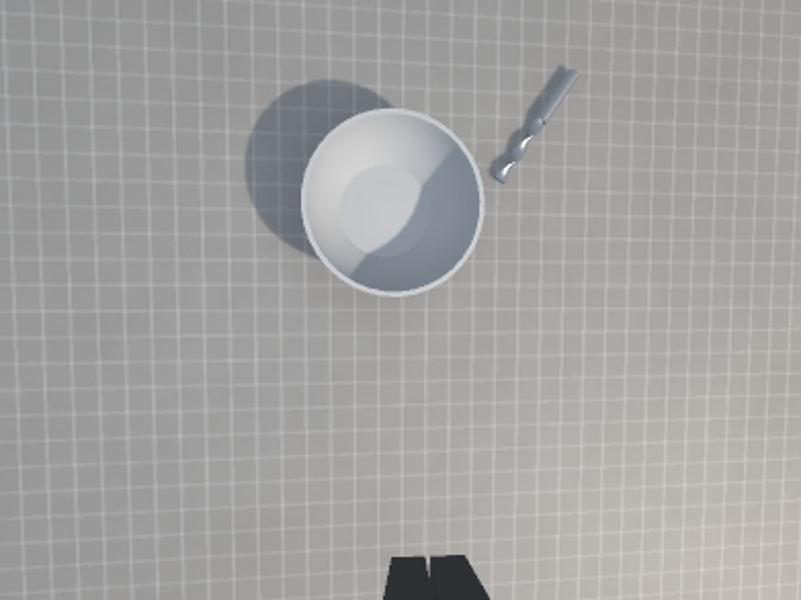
Query: Are you pointing at the drill bit closely enough that the miss is under 5 centimeters?
Result: no
Query: Report fingertip-to-bowl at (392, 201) range.
Result: 30.8 centimeters
Query: Is the point at (265, 455) inside 20 centimeters of the manipulator's finger tips?
Result: no
